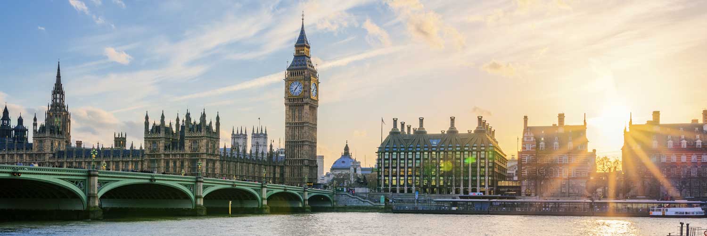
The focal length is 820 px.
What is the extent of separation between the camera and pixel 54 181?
243 ft

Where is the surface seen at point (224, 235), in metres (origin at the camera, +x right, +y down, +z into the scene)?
(-11.79, 10.67, 75.12)

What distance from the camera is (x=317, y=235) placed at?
7975cm

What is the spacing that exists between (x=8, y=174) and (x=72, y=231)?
23.7 ft

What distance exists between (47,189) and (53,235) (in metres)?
14.4

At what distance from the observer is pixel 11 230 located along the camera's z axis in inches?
2773

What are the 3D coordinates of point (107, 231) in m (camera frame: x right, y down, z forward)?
(-21.35, 9.87, 71.50)

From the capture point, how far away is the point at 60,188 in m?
79.1

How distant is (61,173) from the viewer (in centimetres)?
7625

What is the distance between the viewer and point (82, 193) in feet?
261

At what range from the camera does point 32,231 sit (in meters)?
69.9

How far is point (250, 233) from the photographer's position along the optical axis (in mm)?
78500

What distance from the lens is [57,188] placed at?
78.4 metres

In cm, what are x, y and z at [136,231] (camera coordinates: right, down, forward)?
(-1943, 1019, 7381)
